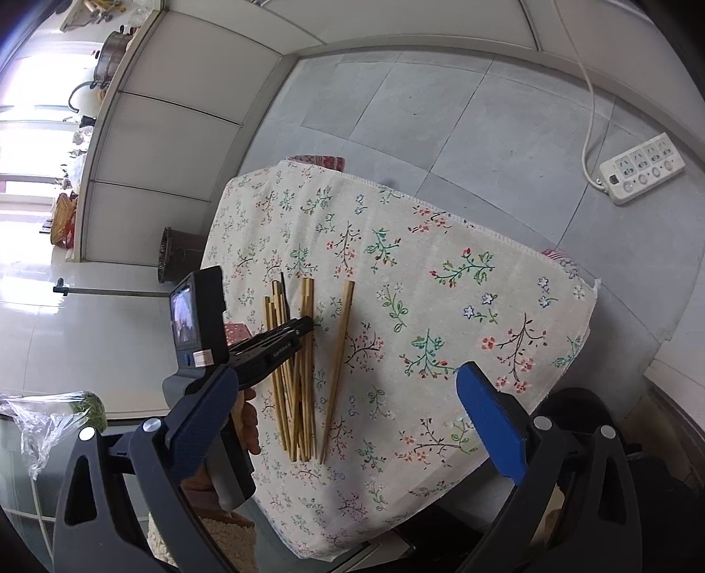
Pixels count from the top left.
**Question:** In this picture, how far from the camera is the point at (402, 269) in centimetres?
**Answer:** ~24 cm

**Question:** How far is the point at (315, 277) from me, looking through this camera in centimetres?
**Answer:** ~33 cm

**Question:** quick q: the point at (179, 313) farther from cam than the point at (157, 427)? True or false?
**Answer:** true

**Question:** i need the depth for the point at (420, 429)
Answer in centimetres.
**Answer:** ~22 cm

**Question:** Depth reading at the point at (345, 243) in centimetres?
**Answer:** ~30 cm

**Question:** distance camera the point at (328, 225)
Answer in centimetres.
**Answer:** ~32 cm

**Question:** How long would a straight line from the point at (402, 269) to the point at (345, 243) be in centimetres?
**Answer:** ~8 cm

